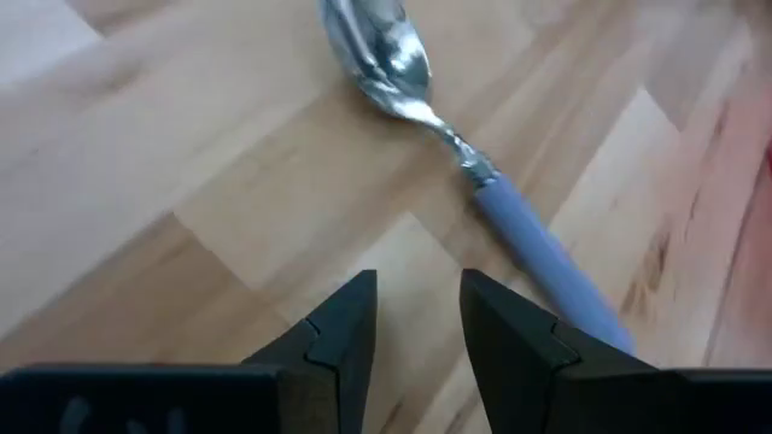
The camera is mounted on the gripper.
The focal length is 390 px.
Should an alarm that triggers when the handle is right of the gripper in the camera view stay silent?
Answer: No
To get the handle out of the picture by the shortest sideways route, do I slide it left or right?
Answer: Right
